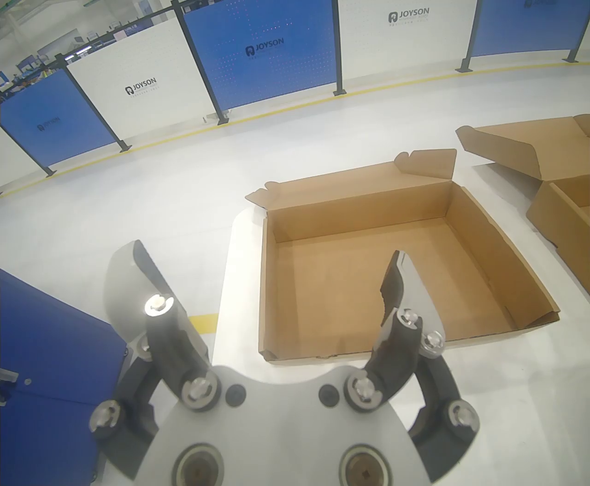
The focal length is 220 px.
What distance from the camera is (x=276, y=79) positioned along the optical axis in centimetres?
257.8

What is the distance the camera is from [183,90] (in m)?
2.613

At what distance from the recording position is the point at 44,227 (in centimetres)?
224.1

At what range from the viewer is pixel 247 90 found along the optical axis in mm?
2671

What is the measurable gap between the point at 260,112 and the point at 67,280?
272.8 cm

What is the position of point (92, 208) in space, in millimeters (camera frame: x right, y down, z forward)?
(-2062, -364, 2249)

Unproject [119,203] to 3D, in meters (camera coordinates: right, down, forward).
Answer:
(-1.705, -0.396, 2.187)

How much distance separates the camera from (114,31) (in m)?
2.104

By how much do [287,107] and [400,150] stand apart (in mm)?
1696

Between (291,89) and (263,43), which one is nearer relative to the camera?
(263,43)

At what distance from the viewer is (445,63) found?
2497 millimetres

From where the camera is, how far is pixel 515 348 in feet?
0.784

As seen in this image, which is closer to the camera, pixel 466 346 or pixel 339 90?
pixel 466 346

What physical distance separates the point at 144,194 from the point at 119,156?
1.487 meters

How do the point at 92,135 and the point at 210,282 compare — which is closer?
the point at 210,282

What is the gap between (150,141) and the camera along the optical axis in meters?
3.074

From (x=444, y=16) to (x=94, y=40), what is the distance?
380.6 centimetres

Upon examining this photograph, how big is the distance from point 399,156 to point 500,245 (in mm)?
367

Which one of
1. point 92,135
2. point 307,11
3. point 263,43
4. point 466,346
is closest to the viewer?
point 466,346

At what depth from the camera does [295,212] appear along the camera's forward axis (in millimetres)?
384

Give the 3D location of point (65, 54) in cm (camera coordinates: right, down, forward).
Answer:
(-250.9, -212.9, 217.1)

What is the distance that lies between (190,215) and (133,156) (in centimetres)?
194.3

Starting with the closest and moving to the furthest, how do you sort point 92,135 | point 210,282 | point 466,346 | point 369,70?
point 466,346
point 210,282
point 369,70
point 92,135
